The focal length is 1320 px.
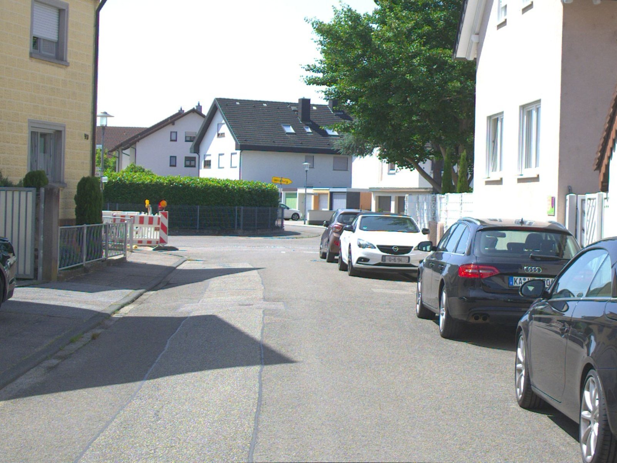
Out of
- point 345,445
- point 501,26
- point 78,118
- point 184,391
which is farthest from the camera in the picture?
point 78,118

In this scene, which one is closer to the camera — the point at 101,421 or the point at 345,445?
the point at 345,445

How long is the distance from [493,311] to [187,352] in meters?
3.45

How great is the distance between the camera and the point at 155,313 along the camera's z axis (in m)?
19.0

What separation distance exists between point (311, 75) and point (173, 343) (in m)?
27.7

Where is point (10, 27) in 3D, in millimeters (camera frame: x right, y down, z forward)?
(-6353, -4304, 28222)

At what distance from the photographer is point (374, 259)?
94.3ft

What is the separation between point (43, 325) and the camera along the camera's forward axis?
52.9 ft

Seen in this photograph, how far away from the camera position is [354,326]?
1641 cm

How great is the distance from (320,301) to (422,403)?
1042 centimetres

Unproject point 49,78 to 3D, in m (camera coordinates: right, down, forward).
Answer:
(-5.87, -3.46, 30.11)

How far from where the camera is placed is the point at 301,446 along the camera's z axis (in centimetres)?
831

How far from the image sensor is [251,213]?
201ft

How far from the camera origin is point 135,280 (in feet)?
85.1

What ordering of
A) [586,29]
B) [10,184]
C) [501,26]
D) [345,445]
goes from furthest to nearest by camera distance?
1. [501,26]
2. [10,184]
3. [586,29]
4. [345,445]

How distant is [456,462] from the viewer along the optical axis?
8.09 m

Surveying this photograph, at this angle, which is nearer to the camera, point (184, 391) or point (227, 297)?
point (184, 391)

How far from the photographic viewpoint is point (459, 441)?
343 inches

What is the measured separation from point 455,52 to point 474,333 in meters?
22.6

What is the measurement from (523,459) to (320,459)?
1281 mm

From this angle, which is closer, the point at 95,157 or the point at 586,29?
the point at 586,29

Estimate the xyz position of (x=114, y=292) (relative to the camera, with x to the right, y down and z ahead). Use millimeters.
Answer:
(-3239, 1009, 22087)

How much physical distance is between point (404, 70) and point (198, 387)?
93.4 ft
